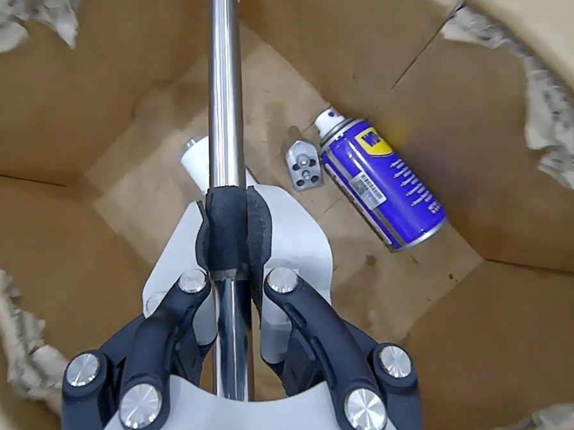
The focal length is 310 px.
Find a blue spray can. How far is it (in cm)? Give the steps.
Position in the image: (388, 194)
Opposite edges: (320, 113), (425, 238)
Apparent size = sqrt((425 - 320)^2 + (238 - 113)^2) = 163 px
Physical size ≈ 11.6 cm
Distance from the camera = focal length * physical size / apparent size = 310 * 11.6 / 163 = 22.1 cm
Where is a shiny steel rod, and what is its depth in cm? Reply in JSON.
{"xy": [232, 293], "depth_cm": 11.5}
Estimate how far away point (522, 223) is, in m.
0.17
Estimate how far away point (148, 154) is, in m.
0.27
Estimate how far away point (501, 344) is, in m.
0.17
